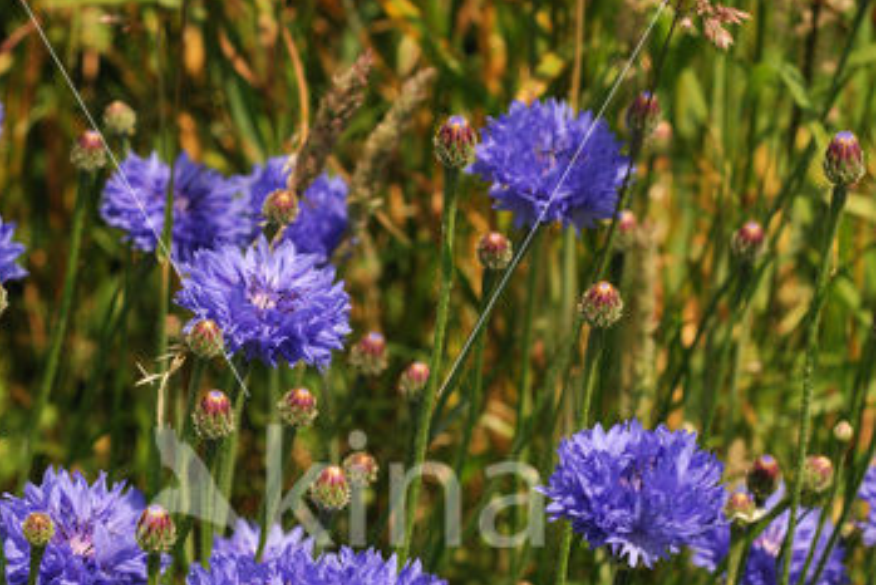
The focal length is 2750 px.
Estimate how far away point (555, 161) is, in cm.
84.0
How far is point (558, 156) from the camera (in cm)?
84.2
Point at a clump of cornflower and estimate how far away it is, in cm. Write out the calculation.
Location: (636, 490)
Endpoints: (550, 478), (721, 503)
Span in the image = sqrt((721 - 550)^2 + (503 - 478)^2) = 173 px
True span: about 4.4 cm
Distance = focal length * true span / span in the image = 2750 * 4.4 / 173 = 69.9 cm
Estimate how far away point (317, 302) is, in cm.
74.5
